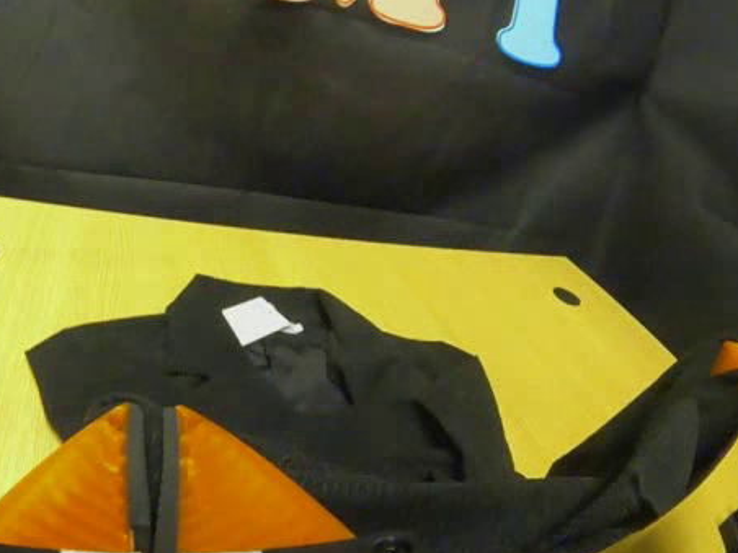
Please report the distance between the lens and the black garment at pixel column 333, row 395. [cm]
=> 39.7 centimeters
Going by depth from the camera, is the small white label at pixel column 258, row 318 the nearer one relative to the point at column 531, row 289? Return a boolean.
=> true
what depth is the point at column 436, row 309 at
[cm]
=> 61.2 centimeters
